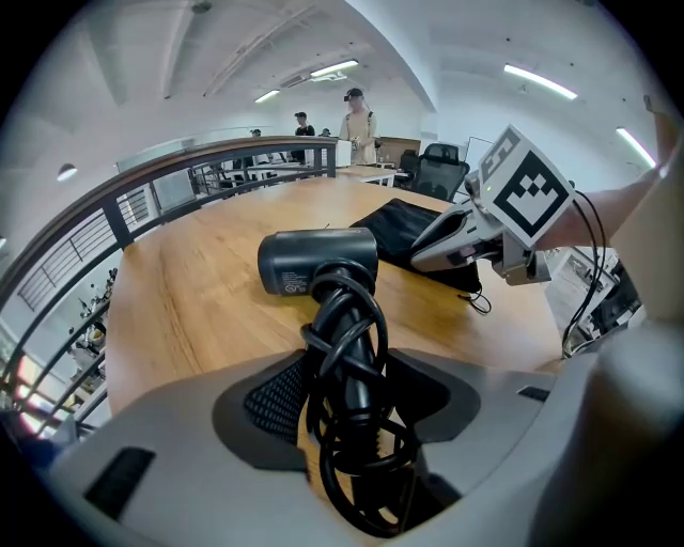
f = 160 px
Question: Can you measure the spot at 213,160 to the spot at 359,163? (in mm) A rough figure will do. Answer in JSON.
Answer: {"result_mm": 1844}

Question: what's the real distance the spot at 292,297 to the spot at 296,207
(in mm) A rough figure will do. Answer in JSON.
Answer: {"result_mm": 322}

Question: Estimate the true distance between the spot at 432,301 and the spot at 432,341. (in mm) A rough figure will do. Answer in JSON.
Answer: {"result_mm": 55}

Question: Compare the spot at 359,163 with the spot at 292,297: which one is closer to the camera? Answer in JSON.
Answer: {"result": "spot at 292,297"}

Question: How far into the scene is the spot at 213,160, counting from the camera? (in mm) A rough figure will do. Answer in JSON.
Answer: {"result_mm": 494}

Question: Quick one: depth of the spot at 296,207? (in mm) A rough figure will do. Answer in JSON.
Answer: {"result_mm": 418}

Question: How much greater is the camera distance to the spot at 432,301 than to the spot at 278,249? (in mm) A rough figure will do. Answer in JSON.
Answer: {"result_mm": 54}

